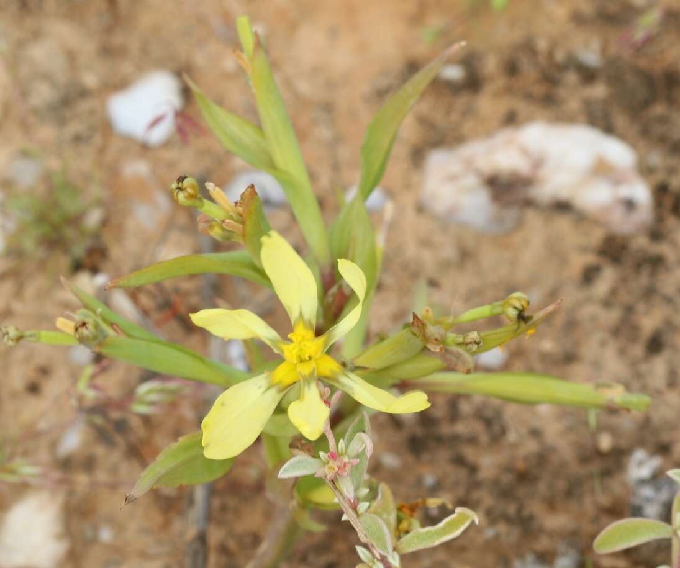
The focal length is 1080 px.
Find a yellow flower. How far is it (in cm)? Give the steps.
Pixel: (297, 359)
Endpoints: (234, 455), (340, 259)
Apparent size = sqrt((340 - 234)**2 + (455 - 259)**2) = 223 px
Actual size ~ 3.8 cm
Depth = focal length * actual size / apparent size = 1080 * 3.8 / 223 = 18.4 cm
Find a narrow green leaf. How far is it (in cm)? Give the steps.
Pixel: (533, 388)
Endpoints: (410, 380), (649, 401)
Apparent size = sqrt((649 - 410)**2 + (401 - 380)**2) = 240 px
Actual size ~ 4.9 cm
Depth = focal length * actual size / apparent size = 1080 * 4.9 / 240 = 22.1 cm
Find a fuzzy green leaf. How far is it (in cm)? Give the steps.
Pixel: (285, 146)
Endpoints: (242, 18), (323, 264)
Apparent size = sqrt((323 - 242)**2 + (264 - 18)**2) = 259 px
Actual size ~ 5.4 cm
Depth = focal length * actual size / apparent size = 1080 * 5.4 / 259 = 22.5 cm
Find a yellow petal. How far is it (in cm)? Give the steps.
Pixel: (379, 395)
Endpoints: (326, 378), (428, 407)
Apparent size = sqrt((428 - 326)**2 + (407 - 378)**2) = 106 px
Actual size ~ 1.8 cm
Depth = focal length * actual size / apparent size = 1080 * 1.8 / 106 = 18.3 cm
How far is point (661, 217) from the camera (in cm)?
29.2
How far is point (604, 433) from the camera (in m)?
0.27
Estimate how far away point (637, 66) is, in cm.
30.7
